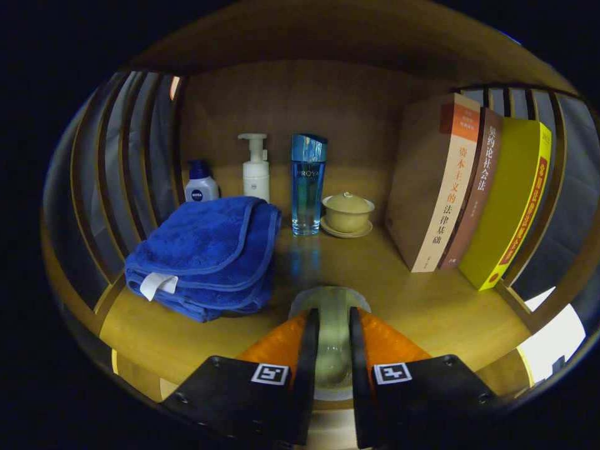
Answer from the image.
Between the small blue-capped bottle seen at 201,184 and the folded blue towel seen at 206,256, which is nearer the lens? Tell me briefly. The nearer one is the folded blue towel.
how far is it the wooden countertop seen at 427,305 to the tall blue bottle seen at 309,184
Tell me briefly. Around 259 mm.
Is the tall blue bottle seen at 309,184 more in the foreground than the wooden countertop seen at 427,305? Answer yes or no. No
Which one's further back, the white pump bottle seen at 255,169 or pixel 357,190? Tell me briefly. The more distant is pixel 357,190.
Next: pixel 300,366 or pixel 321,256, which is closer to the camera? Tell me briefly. Should be pixel 300,366.
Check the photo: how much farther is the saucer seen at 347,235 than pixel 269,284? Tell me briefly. Depth difference is 123 mm.
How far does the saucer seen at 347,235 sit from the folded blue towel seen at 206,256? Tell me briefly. Looks like 223 mm.
